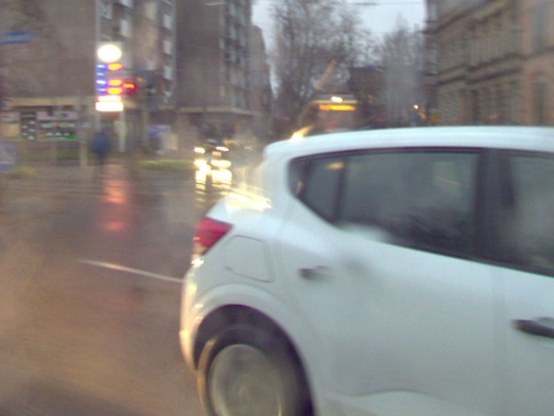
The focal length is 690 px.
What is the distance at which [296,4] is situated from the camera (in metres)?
21.3

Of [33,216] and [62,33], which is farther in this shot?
[62,33]

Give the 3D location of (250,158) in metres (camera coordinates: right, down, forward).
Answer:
(-0.14, -0.25, 3.51)

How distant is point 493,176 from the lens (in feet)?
8.76

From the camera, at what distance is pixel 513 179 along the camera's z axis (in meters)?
2.59

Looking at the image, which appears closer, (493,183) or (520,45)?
(493,183)

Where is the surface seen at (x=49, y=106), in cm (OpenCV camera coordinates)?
(-401, -172, 1191)

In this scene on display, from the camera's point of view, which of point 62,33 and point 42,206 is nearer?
point 42,206

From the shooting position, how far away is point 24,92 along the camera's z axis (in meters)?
11.8

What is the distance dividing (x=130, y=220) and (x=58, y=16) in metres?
49.6

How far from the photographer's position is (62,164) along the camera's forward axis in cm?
1200

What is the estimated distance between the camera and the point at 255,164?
342 centimetres

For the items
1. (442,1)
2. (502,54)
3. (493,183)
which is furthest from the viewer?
(442,1)

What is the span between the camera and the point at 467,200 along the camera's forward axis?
296cm

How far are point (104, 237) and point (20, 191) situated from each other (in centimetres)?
287

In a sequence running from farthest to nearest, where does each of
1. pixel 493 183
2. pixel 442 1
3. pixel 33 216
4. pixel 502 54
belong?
pixel 442 1 > pixel 502 54 > pixel 33 216 > pixel 493 183

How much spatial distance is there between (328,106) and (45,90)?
75.1ft

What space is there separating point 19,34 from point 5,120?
58.1 feet

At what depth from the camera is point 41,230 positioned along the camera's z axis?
39.0ft

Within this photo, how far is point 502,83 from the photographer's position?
130 feet

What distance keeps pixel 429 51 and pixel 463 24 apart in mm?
8300

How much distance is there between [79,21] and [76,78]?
4676 mm

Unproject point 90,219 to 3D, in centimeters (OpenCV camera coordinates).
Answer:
(-326, 19, 1201)
